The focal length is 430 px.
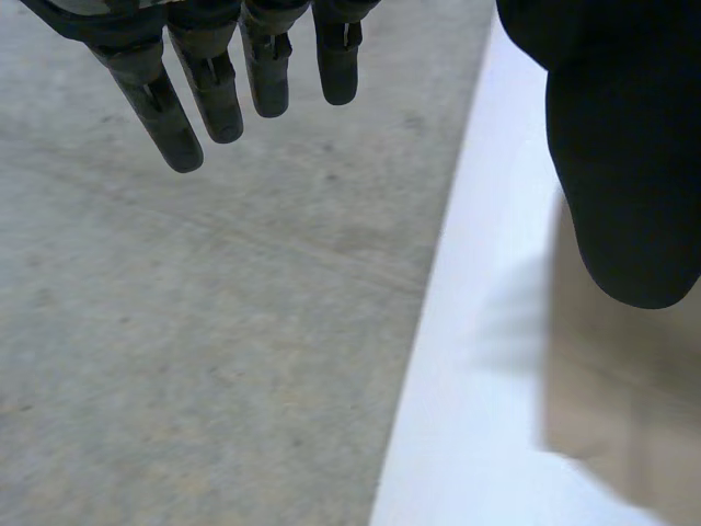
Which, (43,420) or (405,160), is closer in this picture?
(43,420)

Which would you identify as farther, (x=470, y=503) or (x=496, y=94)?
(x=496, y=94)

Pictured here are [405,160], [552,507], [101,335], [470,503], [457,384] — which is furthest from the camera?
[405,160]

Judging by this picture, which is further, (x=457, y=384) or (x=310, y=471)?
(x=310, y=471)

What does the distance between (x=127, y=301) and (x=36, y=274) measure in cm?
9.8

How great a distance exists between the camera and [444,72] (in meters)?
0.590

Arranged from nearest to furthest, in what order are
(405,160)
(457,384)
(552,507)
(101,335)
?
(552,507) → (457,384) → (101,335) → (405,160)

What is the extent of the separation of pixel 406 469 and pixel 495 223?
25.6cm

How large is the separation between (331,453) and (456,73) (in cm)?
51.6

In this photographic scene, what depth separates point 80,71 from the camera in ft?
1.659

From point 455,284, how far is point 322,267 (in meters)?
0.154

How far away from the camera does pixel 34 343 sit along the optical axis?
17.41 inches

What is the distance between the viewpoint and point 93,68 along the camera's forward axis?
0.510 m

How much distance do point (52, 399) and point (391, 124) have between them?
1.632 feet

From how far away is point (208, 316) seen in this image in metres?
0.476

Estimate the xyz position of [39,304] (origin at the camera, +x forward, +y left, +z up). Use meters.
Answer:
(0.450, 0.329, -0.040)

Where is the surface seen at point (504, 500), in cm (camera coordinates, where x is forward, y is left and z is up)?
(28.3, -10.2, -15.5)

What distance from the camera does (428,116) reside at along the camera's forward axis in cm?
57.2

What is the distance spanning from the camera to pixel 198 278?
0.483m

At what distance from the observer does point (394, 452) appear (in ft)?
1.496

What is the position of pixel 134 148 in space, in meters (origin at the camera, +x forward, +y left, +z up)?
(0.499, 0.254, 0.138)

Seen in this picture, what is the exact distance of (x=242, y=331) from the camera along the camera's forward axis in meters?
0.479

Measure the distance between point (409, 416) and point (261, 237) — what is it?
26.0 centimetres
